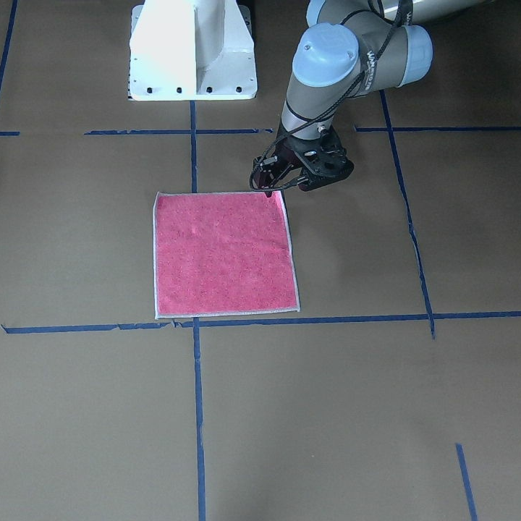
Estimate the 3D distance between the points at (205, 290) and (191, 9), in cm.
51.2
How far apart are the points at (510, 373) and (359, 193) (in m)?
0.404
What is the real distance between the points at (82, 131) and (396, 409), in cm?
76.5
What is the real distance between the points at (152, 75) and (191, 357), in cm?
59.1
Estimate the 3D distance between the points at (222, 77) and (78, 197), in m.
0.389
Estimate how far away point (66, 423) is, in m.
0.761
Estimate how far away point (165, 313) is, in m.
0.837
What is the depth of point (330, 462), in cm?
75.4
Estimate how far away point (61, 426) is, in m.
0.760
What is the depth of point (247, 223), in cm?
91.5
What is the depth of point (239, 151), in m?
0.980
